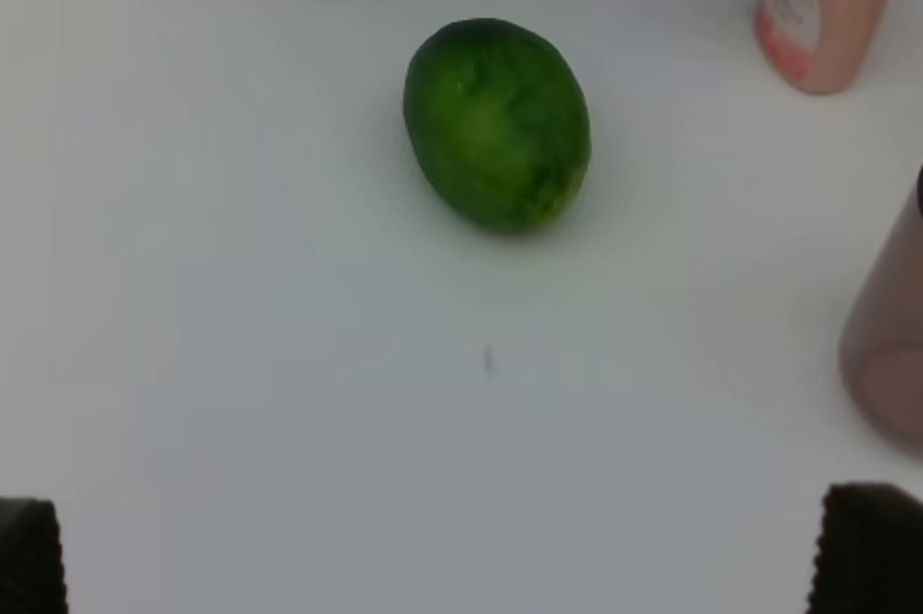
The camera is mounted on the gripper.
Q: Give the along-axis distance from the fingertip plane to the green fruit. Report lengths in inches. Answer in a sentence.
A: Measured along the approach axis, the fingertips are short of the green fruit by 11.8 in.
Q: Before grasping the green fruit, does the gripper need to go left? Reply YES or NO.
A: NO
